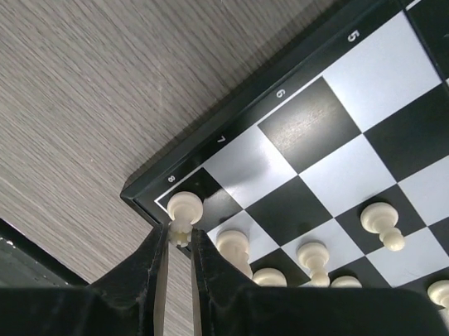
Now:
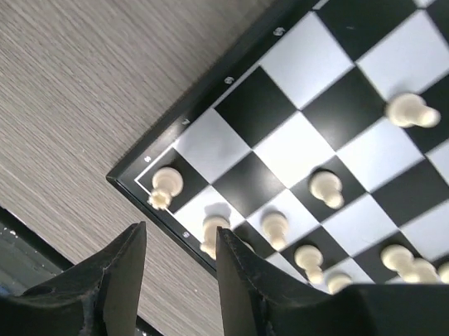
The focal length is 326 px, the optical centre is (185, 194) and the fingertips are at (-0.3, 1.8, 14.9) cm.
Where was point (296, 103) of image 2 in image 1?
[361, 126]
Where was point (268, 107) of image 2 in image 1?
[325, 128]
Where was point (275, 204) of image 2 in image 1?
[316, 233]
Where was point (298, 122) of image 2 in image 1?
[359, 147]
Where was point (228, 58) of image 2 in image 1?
[282, 66]
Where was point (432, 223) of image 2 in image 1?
out of view
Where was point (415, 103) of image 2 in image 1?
out of view
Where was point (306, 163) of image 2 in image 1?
[359, 192]
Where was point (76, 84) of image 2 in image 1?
[84, 84]
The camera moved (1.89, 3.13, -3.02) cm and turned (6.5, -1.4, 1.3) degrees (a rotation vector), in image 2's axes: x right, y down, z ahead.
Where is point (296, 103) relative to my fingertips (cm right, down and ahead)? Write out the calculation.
Match in image 1: (361, 126)
Lens distortion: small
With the camera's turn undone = (361, 126) rotated by (-6.5, 1.4, -1.3) degrees = (367, 159)
Disparity in x = 367 - 296 = 71 px
Pixels from centre = 367 - 185 = 182 px
Depth = (focal length * move right - pixels from centre * move ahead) / disparity = (326 * 1.89 - 182 * (-3.02)) / 71 = (616.14 - (-549.64)) / 71 = 1165.78 / 71 = 16.4 cm
Right of the camera = (x - centre x) * depth / focal length = (296 - 185) * 16.4 / 326 = 5.6 cm
Down from the camera = (y - centre y) * depth / focal length = (103 - 194) * 16.4 / 326 = -4.6 cm
From the fingertips = (right, down, depth) - fingertips = (5.6, -4.6, 16.4) - (-0.3, 1.8, 14.9) = (5.9, -6.4, 1.5) cm
Between the fingers? no
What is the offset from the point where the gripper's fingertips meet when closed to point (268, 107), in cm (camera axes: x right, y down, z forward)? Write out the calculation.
Match in image 1: (325, 128)
Lens distortion: small
With the camera's turn undone = (325, 128) rotated by (-6.5, 1.4, -1.3) degrees = (331, 162)
Disparity in x = 331 - 268 = 63 px
Pixels from centre = 331 - 185 = 146 px
Depth = (focal length * move right - pixels from centre * move ahead) / disparity = (326 * 1.89 - 146 * (-3.02)) / 63 = (616.14 - (-440.92)) / 63 = 1057.06 / 63 = 16.8 cm
Right of the camera = (x - centre x) * depth / focal length = (268 - 185) * 16.8 / 326 = 4.3 cm
Down from the camera = (y - centre y) * depth / focal length = (107 - 194) * 16.8 / 326 = -4.5 cm
From the fingertips = (right, down, depth) - fingertips = (4.3, -4.5, 16.8) - (-0.3, 1.8, 14.9) = (4.6, -6.3, 1.9) cm
Between the fingers? no
